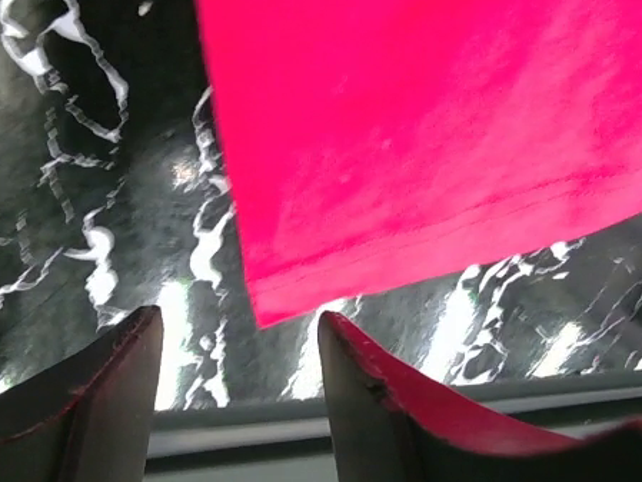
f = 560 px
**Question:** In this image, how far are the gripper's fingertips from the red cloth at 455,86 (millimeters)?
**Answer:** 91

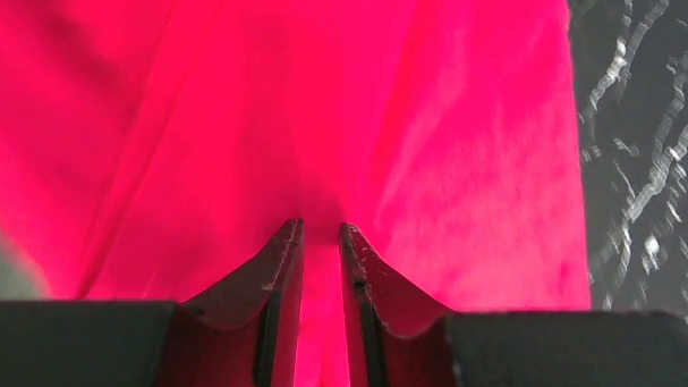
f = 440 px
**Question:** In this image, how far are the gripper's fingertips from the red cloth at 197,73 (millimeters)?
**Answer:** 65

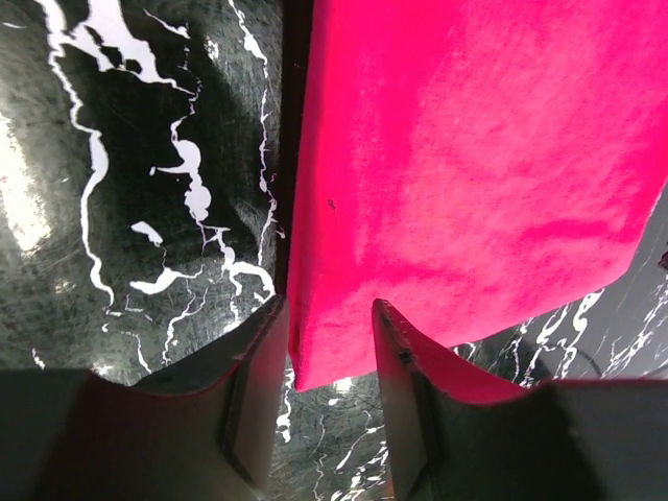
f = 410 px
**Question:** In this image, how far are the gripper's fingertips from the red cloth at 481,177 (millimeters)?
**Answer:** 84

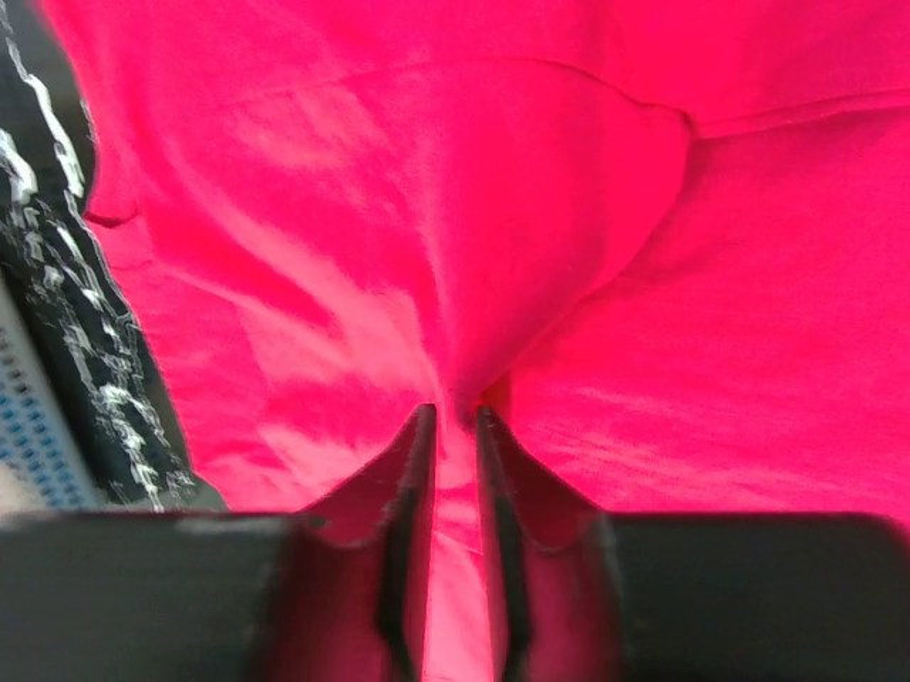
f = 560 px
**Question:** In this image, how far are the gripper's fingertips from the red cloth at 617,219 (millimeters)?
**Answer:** 67

